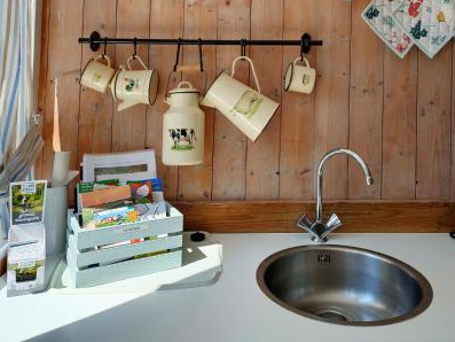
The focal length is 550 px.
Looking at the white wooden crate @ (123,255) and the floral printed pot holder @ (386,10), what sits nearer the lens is the white wooden crate.
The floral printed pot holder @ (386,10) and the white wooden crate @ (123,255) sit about 110.5 cm from each other.
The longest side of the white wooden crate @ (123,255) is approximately 30.2 cm.
